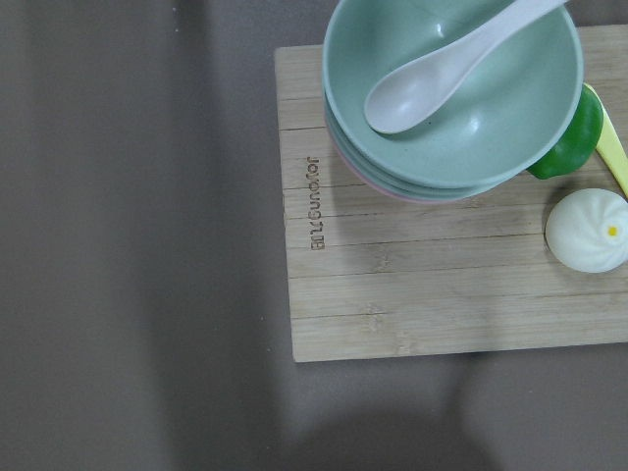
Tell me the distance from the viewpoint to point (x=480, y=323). About 34.4 centimeters.
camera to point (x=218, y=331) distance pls About 35.3 centimeters.
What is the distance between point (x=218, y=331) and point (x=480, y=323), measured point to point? About 20.1 centimeters.
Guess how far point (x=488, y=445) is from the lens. About 34.9 centimeters.
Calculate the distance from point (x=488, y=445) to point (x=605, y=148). About 24.2 centimeters.
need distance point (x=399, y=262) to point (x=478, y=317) About 7.3 centimeters.
